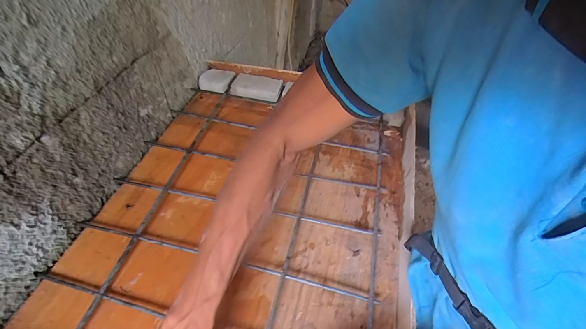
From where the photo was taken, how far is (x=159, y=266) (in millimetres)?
539

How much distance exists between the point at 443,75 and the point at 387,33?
0.177 ft

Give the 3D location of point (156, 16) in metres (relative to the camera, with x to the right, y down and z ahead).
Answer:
(-0.313, -0.339, 0.675)

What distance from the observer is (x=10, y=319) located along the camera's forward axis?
0.482m

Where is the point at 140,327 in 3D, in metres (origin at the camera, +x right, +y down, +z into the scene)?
(-0.243, 0.260, 0.471)

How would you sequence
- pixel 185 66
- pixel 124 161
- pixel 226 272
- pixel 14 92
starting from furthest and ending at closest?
pixel 185 66, pixel 124 161, pixel 14 92, pixel 226 272

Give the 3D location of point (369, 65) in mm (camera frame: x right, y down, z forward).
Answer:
(64, -83, 248)

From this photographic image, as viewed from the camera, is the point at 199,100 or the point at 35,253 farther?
the point at 199,100

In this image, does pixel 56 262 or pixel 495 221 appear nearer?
pixel 495 221

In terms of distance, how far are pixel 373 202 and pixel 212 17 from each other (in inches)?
28.97

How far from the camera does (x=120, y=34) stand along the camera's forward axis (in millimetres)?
585

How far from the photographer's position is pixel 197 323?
320mm

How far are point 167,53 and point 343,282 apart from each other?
66.8 centimetres

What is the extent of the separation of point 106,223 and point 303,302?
0.424 metres

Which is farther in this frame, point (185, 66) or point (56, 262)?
point (185, 66)

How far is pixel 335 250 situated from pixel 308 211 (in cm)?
9.7

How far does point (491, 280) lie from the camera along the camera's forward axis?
24.7 cm

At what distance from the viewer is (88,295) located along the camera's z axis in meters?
0.493

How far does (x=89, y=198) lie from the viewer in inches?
23.33

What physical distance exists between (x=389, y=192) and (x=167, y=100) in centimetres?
60.3

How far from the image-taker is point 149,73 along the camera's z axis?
0.689 m

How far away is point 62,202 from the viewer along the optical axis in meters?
0.534

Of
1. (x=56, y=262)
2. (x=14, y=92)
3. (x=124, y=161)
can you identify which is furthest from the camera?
(x=124, y=161)
